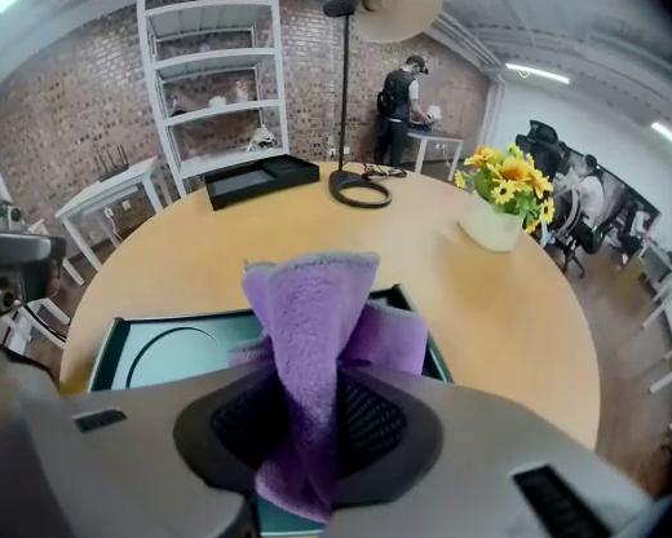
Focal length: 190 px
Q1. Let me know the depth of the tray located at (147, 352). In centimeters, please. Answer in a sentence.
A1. Seen from the camera, the tray located at (147, 352) lies at a depth of 10 centimeters.

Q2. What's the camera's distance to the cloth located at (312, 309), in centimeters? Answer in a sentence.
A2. The distance between the lens and the cloth located at (312, 309) is 8 centimeters.

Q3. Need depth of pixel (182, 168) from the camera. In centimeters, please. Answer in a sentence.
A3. Seen from the camera, pixel (182, 168) lies at a depth of 127 centimeters.

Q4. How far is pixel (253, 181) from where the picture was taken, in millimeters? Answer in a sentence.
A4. The estimated depth of pixel (253, 181) from the camera is 520 millimeters.

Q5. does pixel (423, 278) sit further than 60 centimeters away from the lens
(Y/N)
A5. N

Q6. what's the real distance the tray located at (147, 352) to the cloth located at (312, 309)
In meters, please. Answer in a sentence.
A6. The straight-line distance between the tray located at (147, 352) and the cloth located at (312, 309) is 0.14 meters.

